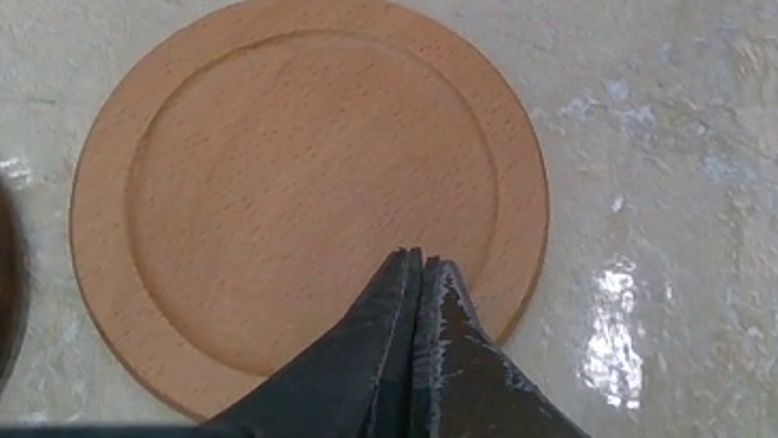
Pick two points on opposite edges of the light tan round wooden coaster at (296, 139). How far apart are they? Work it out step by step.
True span ≈ 9.0 cm
Edges: (73, 251), (530, 126)
Span in pixels = sqrt((530 - 73)^2 + (251 - 126)^2) = 474 px
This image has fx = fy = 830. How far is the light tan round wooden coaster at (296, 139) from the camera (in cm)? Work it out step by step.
Depth = focal length * true span / span in pixels = 830 * 9.0 / 474 = 15.8 cm
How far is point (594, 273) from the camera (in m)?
0.165
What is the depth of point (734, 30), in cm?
19.1
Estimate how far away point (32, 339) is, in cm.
14.9
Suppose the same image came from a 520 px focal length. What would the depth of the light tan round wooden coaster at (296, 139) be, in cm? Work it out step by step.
Depth = focal length * true span / span in pixels = 520 * 9.0 / 474 = 9.9 cm
